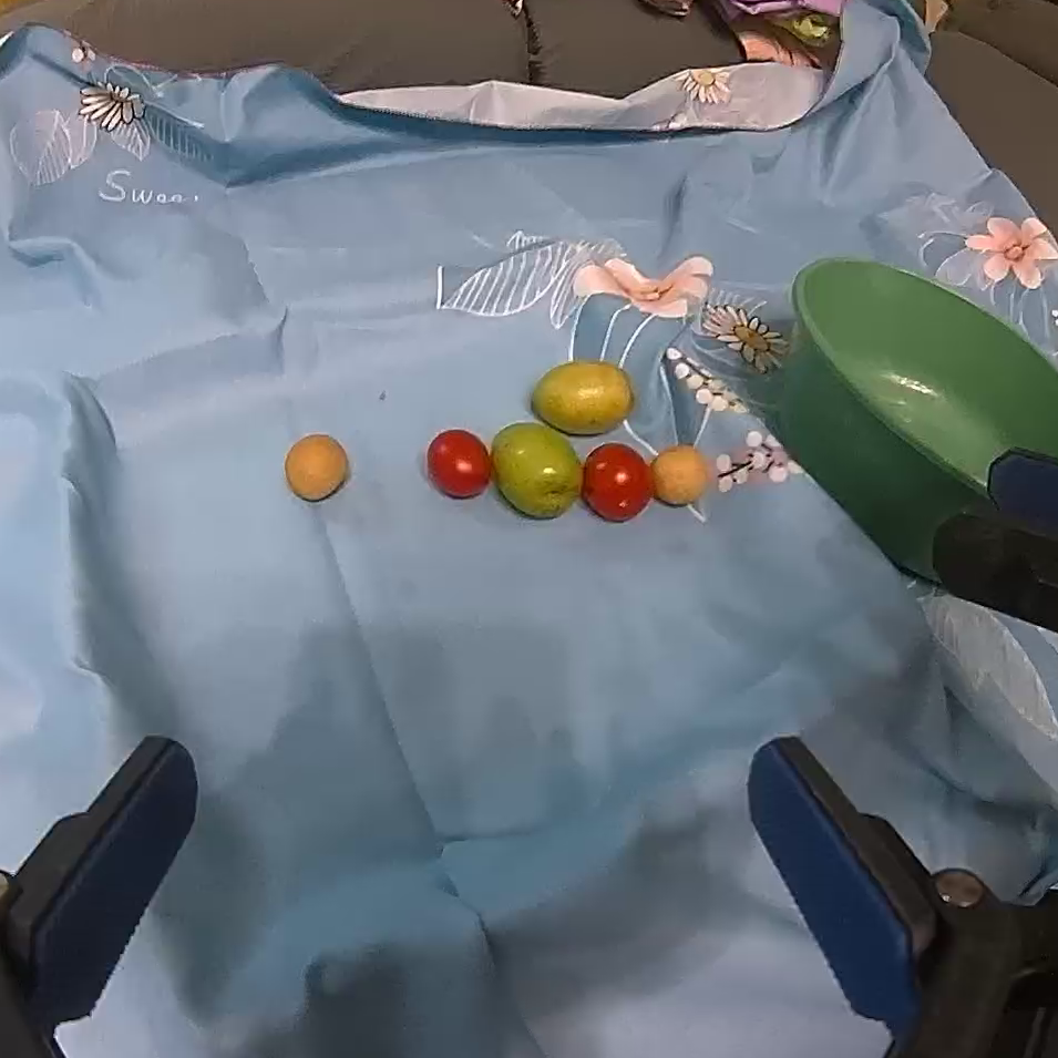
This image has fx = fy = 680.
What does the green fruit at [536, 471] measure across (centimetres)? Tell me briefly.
Around 4.1 centimeters across.
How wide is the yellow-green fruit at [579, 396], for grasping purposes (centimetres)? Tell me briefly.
I'd say 4.6 centimeters.
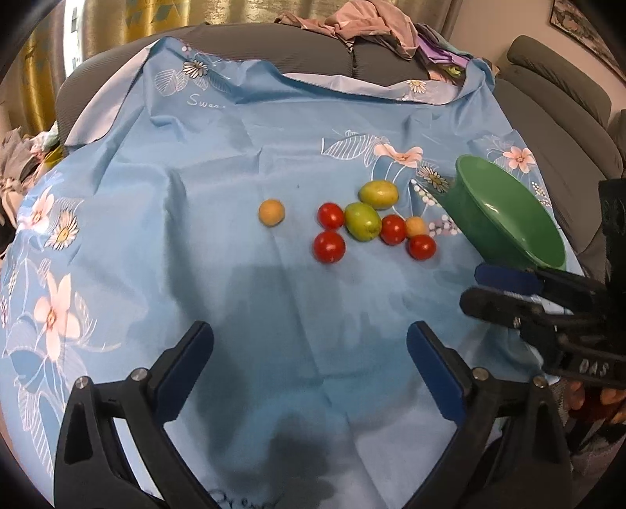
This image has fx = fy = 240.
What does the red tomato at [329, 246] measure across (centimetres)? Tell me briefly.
Around 2.9 centimeters across.
